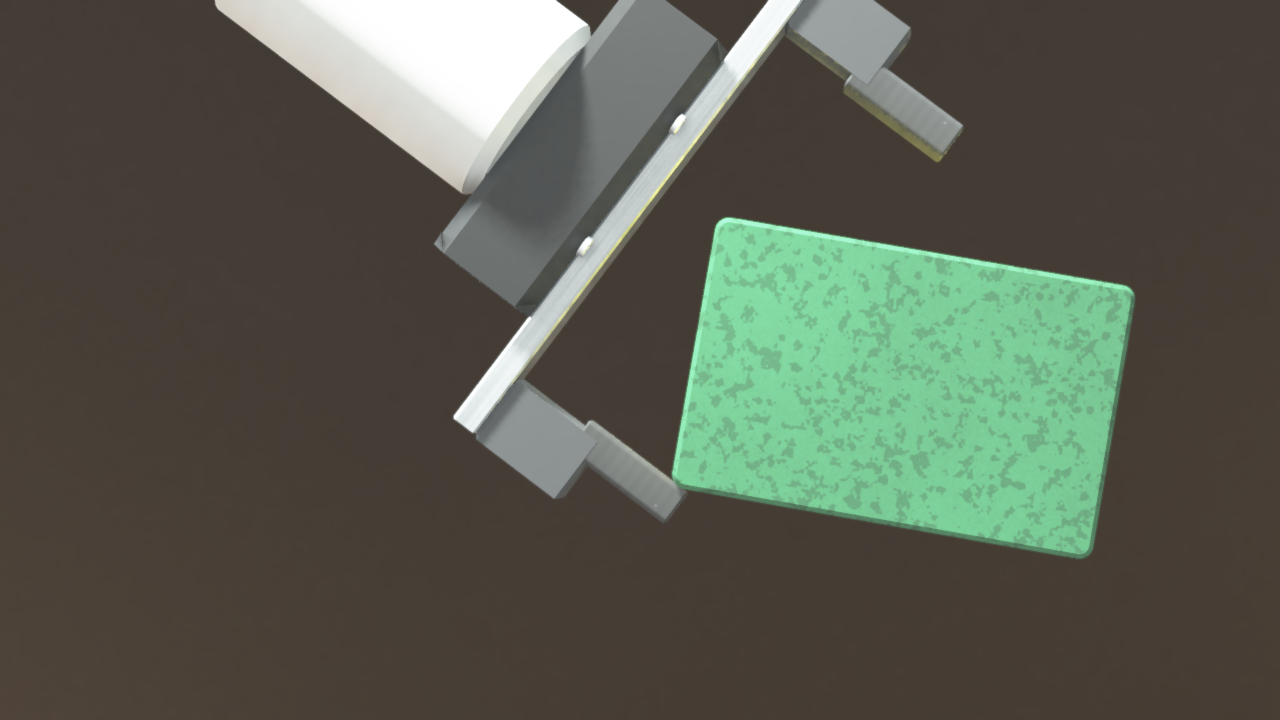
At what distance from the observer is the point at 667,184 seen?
609mm

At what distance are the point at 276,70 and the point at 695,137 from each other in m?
0.170

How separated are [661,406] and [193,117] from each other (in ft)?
0.955

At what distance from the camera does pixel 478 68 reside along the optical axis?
1.930 ft

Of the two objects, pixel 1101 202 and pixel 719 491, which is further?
pixel 1101 202

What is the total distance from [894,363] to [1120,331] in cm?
4.9

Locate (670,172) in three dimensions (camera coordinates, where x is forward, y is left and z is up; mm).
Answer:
(601, -7, 42)

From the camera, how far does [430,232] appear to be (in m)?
0.827

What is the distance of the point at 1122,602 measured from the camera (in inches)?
52.62

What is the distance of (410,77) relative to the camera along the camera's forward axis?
1.940 feet

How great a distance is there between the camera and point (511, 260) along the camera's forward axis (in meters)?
0.597

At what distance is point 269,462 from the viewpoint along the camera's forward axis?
0.934 metres

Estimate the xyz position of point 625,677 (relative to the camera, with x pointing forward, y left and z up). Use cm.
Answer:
(122.7, 0.7, -14.3)

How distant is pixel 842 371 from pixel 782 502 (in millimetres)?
31

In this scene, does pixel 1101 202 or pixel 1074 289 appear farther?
pixel 1101 202

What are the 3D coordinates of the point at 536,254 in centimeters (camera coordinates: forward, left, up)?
(59.7, 2.3, 2.3)

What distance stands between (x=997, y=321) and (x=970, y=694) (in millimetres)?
836

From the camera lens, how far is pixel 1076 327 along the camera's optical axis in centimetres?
58.7

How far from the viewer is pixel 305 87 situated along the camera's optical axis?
73.9cm

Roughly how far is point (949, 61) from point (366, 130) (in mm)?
183
